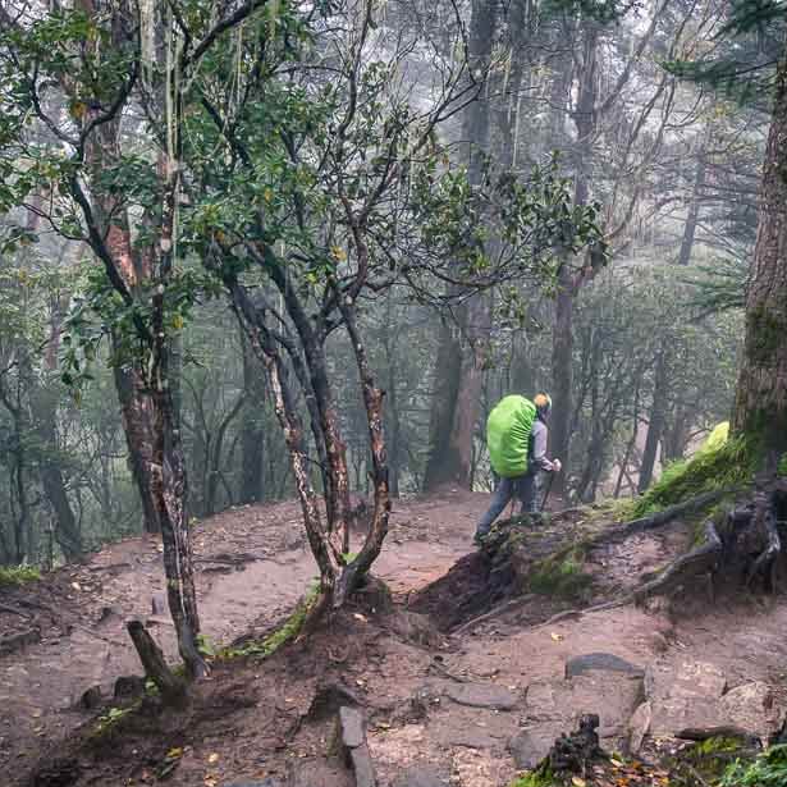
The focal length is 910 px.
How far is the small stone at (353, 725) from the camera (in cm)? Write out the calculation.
Endpoints: (352, 707), (352, 748)
Physical size ≈ 26.4 cm
Apparent size = 748 - 707 = 41 px
Depth = focal length × physical size / apparent size = 910 × 26.4 / 41 = 586.0 cm
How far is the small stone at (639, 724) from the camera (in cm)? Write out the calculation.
Endpoints: (646, 700), (633, 753)
Physical size ≈ 32.9 cm
Apparent size = √((646 - 633)² + (753 - 700)²) = 55 px
Depth = focal length × physical size / apparent size = 910 × 32.9 / 55 = 544.3 cm
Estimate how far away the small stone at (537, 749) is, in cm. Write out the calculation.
Endpoints: (509, 742), (555, 742)
Physical size ≈ 28.2 cm
Apparent size = 555 - 509 = 46 px
Depth = focal length × physical size / apparent size = 910 × 28.2 / 46 = 557.9 cm
